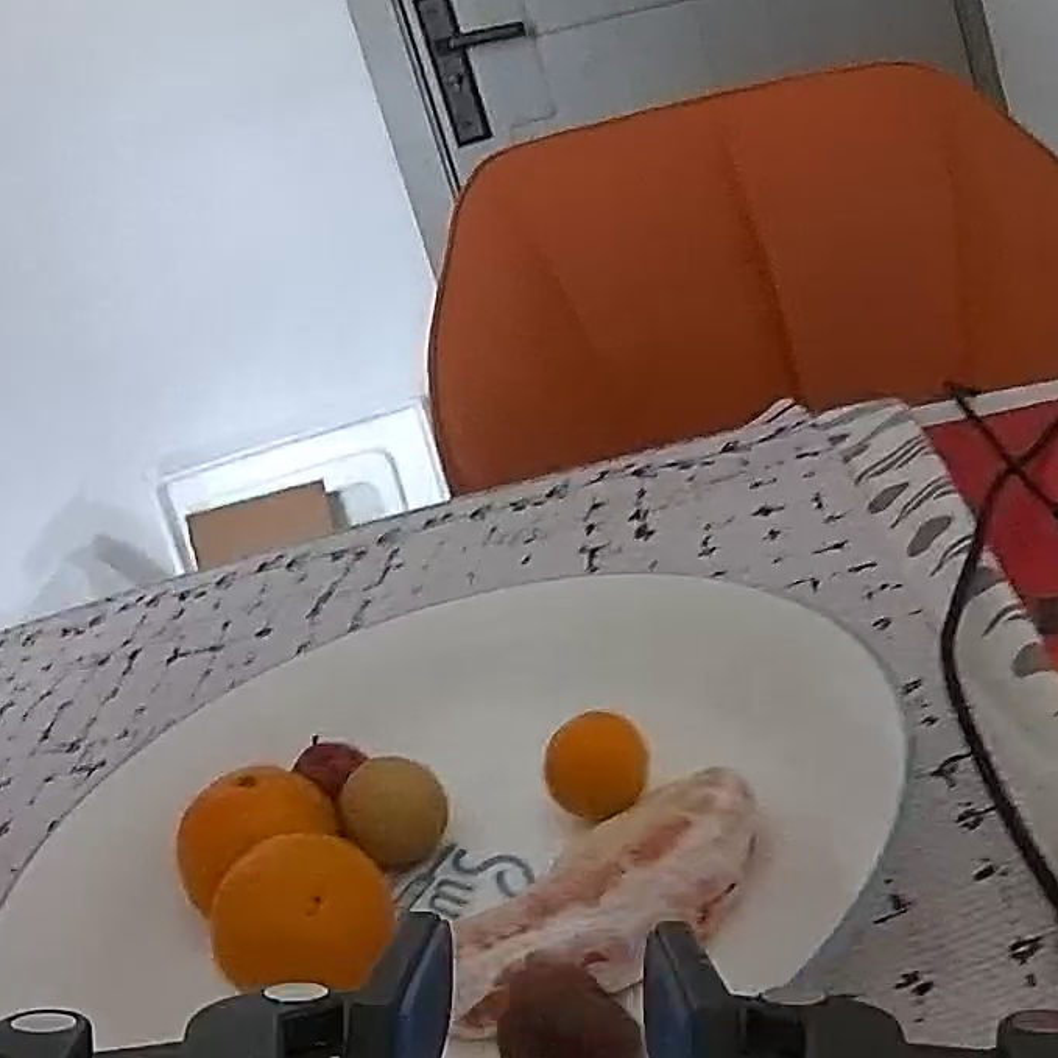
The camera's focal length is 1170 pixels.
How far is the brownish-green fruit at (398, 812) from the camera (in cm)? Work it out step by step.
Real size ~ 2.7 cm
Edge pixels: (355, 769), (436, 849)
Size in pixels = sqrt((436 - 355)**2 + (849 - 769)**2) = 114 px
Depth = focal length * real size / size in pixels = 1170 * 2.7 / 114 = 27.7 cm
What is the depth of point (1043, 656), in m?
0.265
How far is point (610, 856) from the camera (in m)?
0.227
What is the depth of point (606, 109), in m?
1.519
